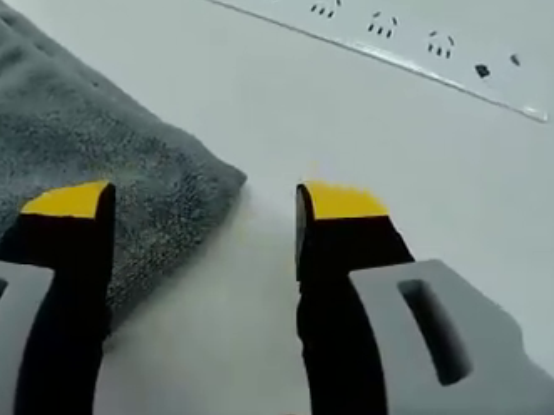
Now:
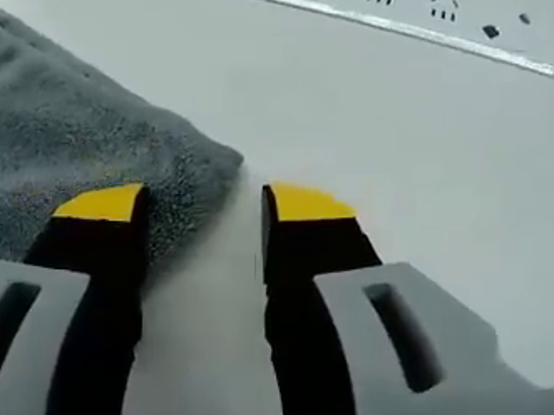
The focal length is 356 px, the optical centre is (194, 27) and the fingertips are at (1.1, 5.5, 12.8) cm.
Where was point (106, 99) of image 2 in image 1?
[116, 111]
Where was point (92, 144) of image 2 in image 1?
[102, 155]
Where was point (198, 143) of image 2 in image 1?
[207, 161]
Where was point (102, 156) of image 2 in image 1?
[112, 167]
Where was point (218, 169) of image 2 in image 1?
[224, 187]
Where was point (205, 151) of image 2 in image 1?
[213, 170]
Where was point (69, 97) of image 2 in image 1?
[79, 106]
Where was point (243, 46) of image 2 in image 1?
[248, 67]
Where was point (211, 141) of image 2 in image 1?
[219, 160]
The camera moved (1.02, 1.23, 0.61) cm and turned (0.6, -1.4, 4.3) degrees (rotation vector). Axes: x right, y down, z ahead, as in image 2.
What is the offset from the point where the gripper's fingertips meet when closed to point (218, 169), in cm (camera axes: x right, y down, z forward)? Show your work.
Same point in image 1: (224, 187)
Lens distortion: too large to triangulate
Estimated depth ~ 13.7 cm
Right of the camera ~ 1.0 cm
Down from the camera ~ 5.8 cm
From the fingertips = (right, down, depth) - fingertips = (1.0, 5.8, 13.7) - (1.1, 5.5, 12.8) = (-0.1, 0.3, 0.9) cm
Between the fingers? maybe
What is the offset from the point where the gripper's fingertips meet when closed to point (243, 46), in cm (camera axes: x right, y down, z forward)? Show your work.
Same point in image 1: (248, 67)
Lens distortion: small
Without the rotation = (248, 67) rotated by (-0.6, 1.4, -4.3) degrees = (260, 66)
Parallax in y = 66 - 46 = 20 px
Pixels from centre = 66 - 27 = 39 px
Depth = (focal length * move down - pixels from centre * move ahead) / parallax = (356 * 1.23 - 39 * 0.61) / 20 = (437.88 - 23.79) / 20 = 414.09 / 20 = 20.7 cm
Right of the camera = (x - centre x) * depth / focal length = (243 - 194) * 20.7 / 356 = 2.8 cm
Down from the camera = (y - centre y) * depth / focal length = (46 - 27) * 20.7 / 356 = 1.1 cm
From the fingertips = (right, down, depth) - fingertips = (2.8, 1.1, 20.7) - (1.1, 5.5, 12.8) = (1.7, -4.4, 7.9) cm
Between the fingers? no
